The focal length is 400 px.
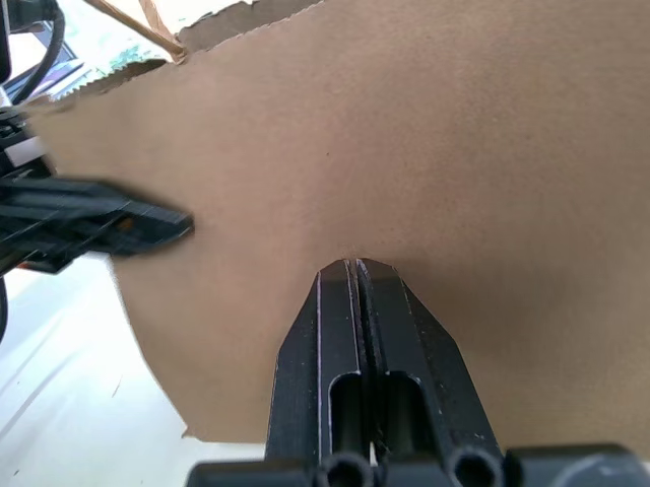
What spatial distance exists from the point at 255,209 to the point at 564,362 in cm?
8.6

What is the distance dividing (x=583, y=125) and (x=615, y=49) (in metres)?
0.01

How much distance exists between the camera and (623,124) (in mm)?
74

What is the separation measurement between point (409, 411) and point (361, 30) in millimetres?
72

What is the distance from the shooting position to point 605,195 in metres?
0.08

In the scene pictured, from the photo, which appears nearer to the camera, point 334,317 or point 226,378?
point 334,317

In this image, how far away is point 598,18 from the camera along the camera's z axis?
6.9 centimetres

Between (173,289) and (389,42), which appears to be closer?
(389,42)

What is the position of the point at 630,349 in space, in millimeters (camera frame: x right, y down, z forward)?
(71, 24, 91)

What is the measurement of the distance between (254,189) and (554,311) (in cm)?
7.7

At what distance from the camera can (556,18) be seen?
7.0 cm

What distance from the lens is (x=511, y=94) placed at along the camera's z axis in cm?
7.8

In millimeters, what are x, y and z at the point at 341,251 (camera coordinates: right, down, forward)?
(5, 2, 98)

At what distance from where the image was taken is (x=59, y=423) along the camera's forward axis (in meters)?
0.23

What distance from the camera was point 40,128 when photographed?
120mm

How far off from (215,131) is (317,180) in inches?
1.13

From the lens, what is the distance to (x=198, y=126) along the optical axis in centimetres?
10.0

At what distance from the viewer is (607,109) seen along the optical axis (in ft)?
0.24

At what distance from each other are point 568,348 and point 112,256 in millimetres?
130

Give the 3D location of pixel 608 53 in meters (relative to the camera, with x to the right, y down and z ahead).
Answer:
(0.051, -0.034, 0.070)

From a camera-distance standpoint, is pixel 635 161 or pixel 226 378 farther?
pixel 226 378
